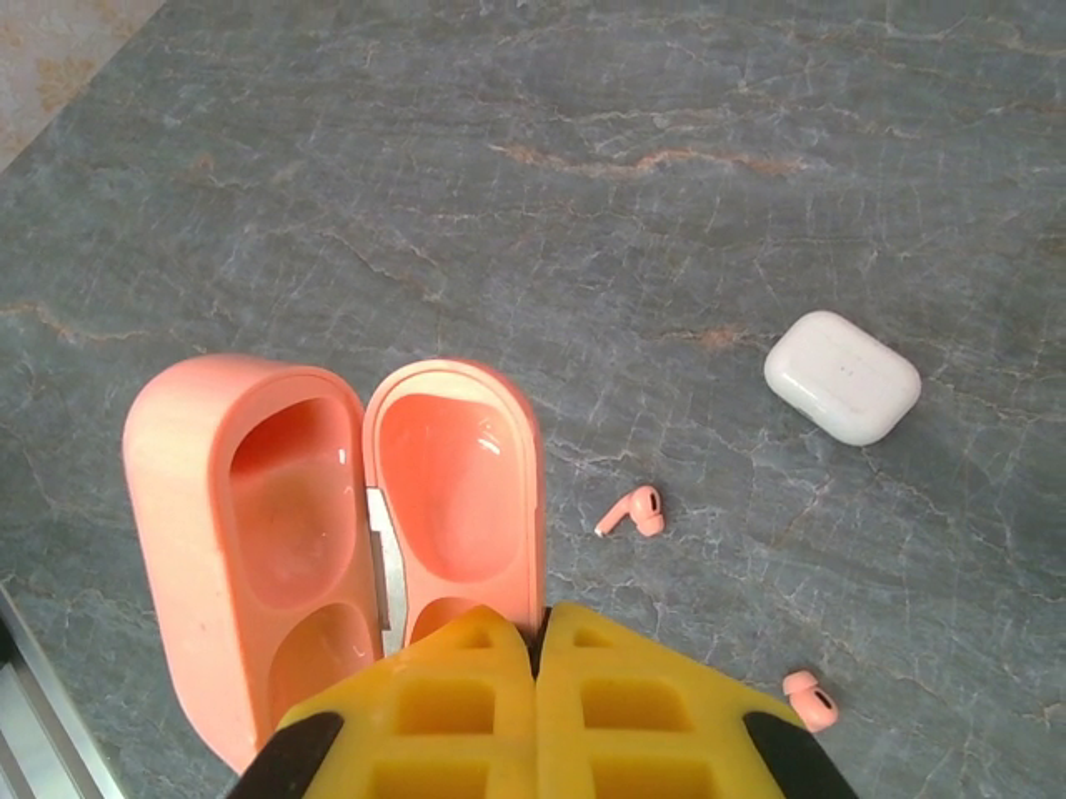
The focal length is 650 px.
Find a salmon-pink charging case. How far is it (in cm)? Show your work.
Position in the image: (254, 456)
Endpoints: (150, 580), (544, 491)
Size in pixels = √((544 − 150)² + (580 − 491)²) = 404 px
Physical size ≈ 5.1 cm
Depth = focal length × physical size / size in pixels = 650 × 5.1 / 404 = 8.2 cm
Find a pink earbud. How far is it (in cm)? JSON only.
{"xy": [808, 699], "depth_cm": 24.8}
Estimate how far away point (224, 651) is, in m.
0.077
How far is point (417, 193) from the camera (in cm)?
39.6
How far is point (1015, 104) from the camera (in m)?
0.316
